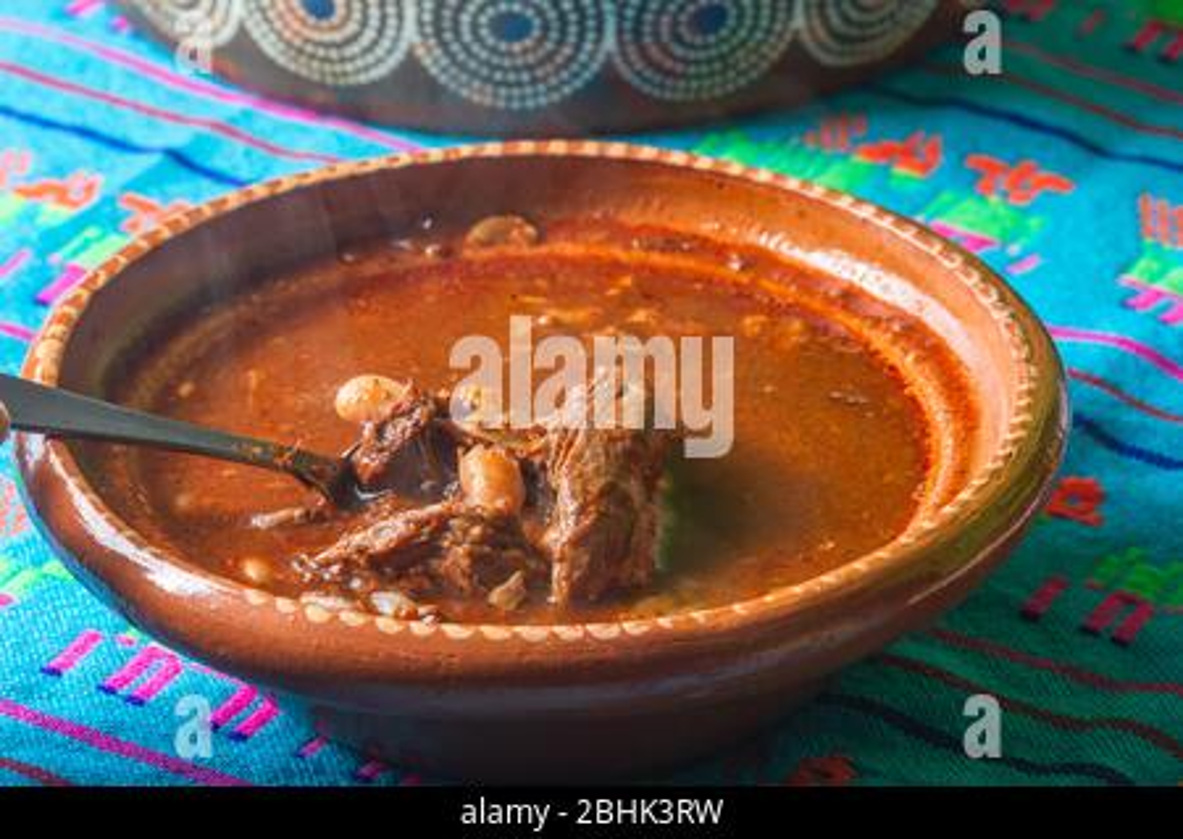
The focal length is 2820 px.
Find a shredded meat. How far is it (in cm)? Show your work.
Location: (490, 537)
Edge pixels: (298, 564), (658, 503)
Span in pixels = √((658 - 298)² + (564 - 503)²) = 365 px
Actual span ≈ 7.0 cm
Distance from the camera = focal length × actual span / span in pixels = 2820 × 7.0 / 365 = 54.1 cm
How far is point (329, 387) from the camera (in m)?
0.606
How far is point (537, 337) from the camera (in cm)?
62.7
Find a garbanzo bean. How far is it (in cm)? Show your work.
Location: (366, 398)
Edge pixels: (335, 406), (406, 385)
Span in pixels = √((406 - 335)² + (406 - 385)²) = 74 px
Actual span ≈ 1.5 cm
Distance from the camera = focal length × actual span / span in pixels = 2820 × 1.5 / 74 = 57.2 cm
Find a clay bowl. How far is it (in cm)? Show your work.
Location: (561, 664)
Edge pixels: (24, 482), (1058, 458)
Span in pixels = √((1058 - 24)² + (482 - 458)²) = 1034 px
Actual span ≈ 19.3 cm
Distance from the camera = focal length × actual span / span in pixels = 2820 × 19.3 / 1034 = 52.6 cm
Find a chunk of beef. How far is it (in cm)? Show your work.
Location: (429, 553)
Edge pixels: (303, 561), (534, 548)
Span in pixels = √((534 - 303)² + (561 - 548)²) = 231 px
Actual span ≈ 4.4 cm
Distance from the camera = focal length × actual span / span in pixels = 2820 × 4.4 / 231 = 53.7 cm
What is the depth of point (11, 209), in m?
0.770
